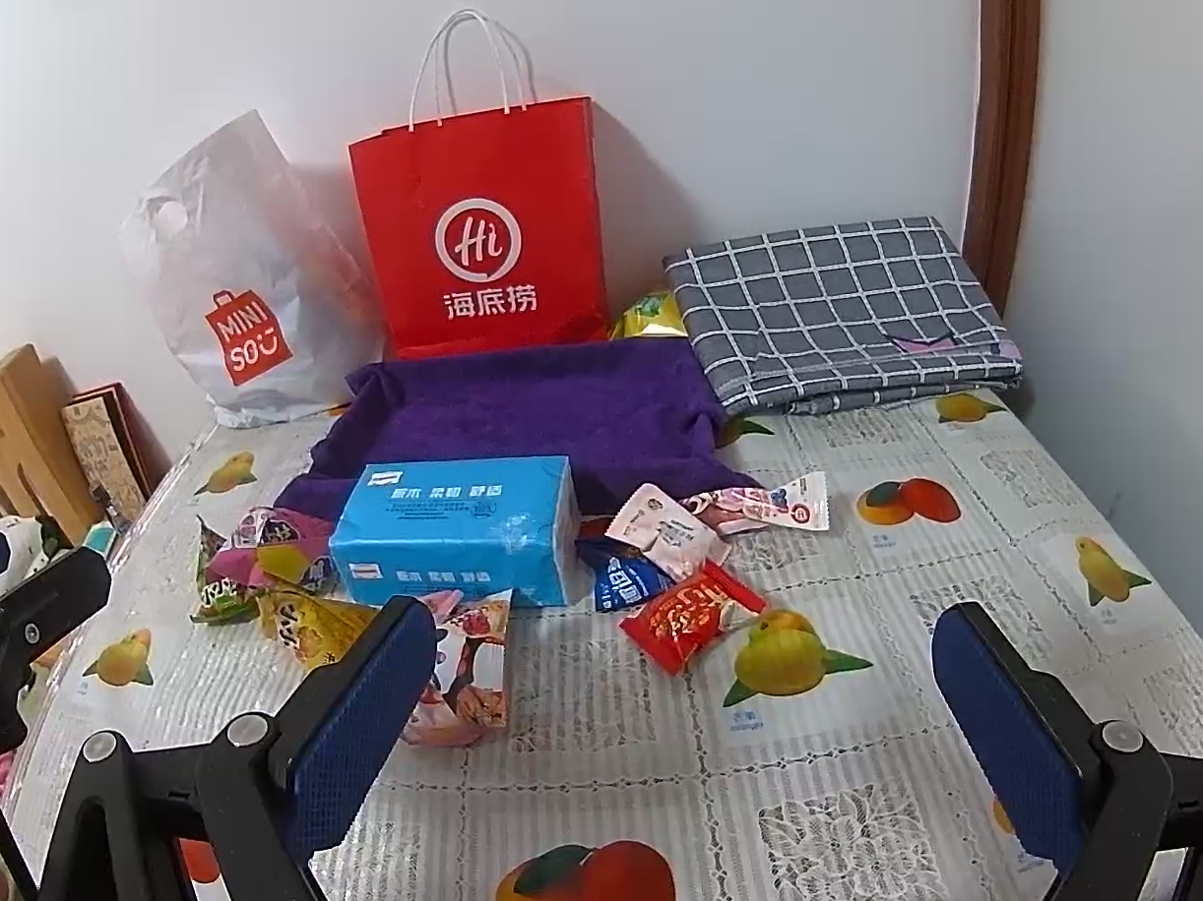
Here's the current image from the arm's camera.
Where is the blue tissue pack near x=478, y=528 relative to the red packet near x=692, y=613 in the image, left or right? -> left
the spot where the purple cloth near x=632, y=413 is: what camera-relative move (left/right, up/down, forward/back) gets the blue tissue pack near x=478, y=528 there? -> 7.6 centimetres right, then 7.4 centimetres up, then 19.7 centimetres forward
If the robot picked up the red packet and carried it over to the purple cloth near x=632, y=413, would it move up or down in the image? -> up
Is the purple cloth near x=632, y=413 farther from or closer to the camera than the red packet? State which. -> farther
